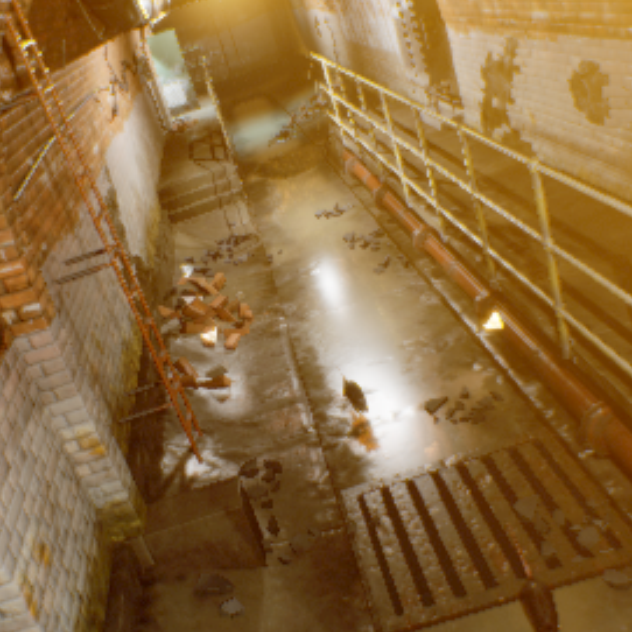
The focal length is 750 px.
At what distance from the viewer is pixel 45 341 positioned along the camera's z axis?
4.21 meters

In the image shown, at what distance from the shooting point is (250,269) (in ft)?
34.0

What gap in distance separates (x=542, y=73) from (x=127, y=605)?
6036 mm

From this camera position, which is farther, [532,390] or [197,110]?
[197,110]

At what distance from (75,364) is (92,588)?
1.32m

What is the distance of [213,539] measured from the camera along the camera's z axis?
16.0ft

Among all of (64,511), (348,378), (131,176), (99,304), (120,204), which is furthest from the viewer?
(131,176)

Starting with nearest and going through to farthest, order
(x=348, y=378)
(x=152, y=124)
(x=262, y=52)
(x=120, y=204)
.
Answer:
(x=348, y=378) < (x=120, y=204) < (x=152, y=124) < (x=262, y=52)

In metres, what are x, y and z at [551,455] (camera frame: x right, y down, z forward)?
(1.64, 0.99, 5.48)

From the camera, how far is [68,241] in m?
6.02

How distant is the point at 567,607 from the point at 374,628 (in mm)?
1098

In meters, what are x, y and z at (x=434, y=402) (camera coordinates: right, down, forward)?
(0.97, 0.73, 6.46)

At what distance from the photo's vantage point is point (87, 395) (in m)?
4.53

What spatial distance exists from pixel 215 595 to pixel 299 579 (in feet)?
1.84

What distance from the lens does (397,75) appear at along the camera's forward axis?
43.3 feet

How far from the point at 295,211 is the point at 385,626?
8906 millimetres

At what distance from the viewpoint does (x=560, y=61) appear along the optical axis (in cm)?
694

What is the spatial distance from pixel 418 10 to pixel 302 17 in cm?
1388

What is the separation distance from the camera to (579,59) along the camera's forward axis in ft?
21.3

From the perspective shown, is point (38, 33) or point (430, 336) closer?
point (38, 33)

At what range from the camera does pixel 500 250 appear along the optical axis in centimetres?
648

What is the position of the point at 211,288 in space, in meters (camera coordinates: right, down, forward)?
(-1.40, -0.36, 9.60)

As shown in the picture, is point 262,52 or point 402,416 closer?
point 402,416
